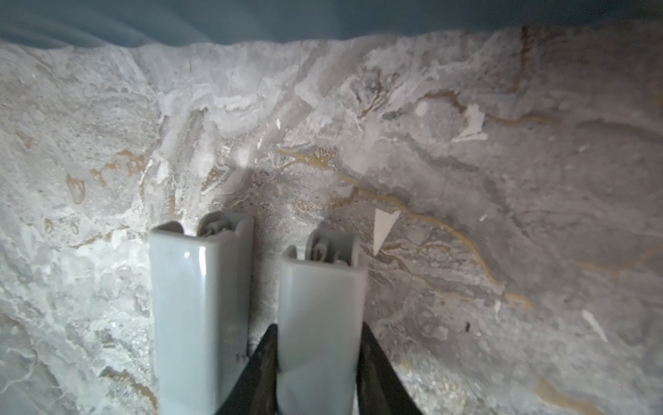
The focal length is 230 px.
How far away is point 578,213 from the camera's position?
85 mm

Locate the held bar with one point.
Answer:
[318,298]

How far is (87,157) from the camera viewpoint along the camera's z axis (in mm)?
128

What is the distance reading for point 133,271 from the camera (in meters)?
0.13

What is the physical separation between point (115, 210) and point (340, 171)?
0.414ft

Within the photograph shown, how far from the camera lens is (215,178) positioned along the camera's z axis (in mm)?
113

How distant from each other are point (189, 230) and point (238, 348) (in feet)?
0.20

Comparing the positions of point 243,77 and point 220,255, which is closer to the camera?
point 220,255

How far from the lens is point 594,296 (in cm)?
8.7

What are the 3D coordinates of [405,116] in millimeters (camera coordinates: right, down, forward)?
(34, -33, 92)

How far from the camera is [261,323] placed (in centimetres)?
11.8

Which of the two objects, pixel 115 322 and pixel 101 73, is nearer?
pixel 101 73

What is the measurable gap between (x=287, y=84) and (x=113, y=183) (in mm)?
108

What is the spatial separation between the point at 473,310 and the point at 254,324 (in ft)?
0.33

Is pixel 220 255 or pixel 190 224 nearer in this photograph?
pixel 220 255

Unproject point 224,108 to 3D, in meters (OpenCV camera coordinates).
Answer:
(-0.044, -0.042, 0.108)

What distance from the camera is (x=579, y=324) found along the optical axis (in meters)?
0.09

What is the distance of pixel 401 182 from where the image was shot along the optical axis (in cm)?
9.6
